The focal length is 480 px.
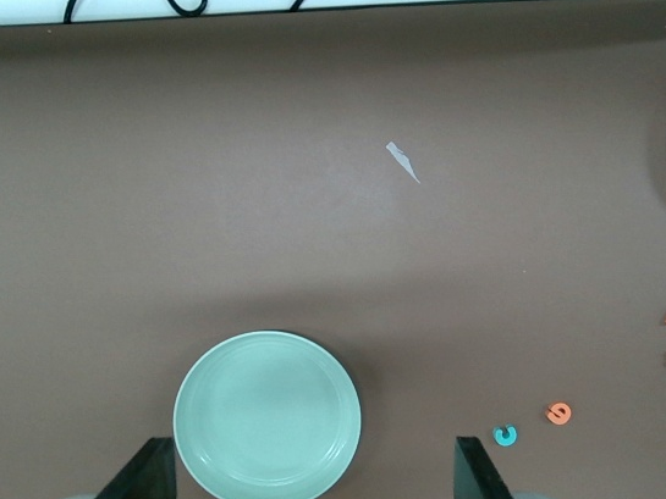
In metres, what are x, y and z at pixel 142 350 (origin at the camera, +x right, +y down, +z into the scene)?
(-0.207, 0.111, 0.515)

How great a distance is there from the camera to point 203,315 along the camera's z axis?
0.515 m

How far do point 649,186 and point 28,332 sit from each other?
27.63 inches

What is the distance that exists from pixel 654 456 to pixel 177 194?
62.2 centimetres

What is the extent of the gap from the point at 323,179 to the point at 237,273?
0.450ft

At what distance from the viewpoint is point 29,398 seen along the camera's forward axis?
0.514m

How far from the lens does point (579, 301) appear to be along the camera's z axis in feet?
1.720

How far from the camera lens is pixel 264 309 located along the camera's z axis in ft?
1.696

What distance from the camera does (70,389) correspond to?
0.514 m

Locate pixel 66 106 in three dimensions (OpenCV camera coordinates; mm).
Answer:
(-278, -149, 505)

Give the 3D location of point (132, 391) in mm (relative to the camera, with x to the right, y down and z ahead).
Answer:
(-219, 156, 516)

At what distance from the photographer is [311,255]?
0.516 metres

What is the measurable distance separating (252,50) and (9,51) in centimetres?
24.9

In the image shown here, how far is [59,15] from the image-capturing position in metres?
0.500

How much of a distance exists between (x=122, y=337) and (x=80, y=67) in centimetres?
28.7

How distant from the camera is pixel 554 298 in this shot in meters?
0.523

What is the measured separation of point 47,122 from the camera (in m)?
0.505

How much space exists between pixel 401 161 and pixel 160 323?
31.5cm
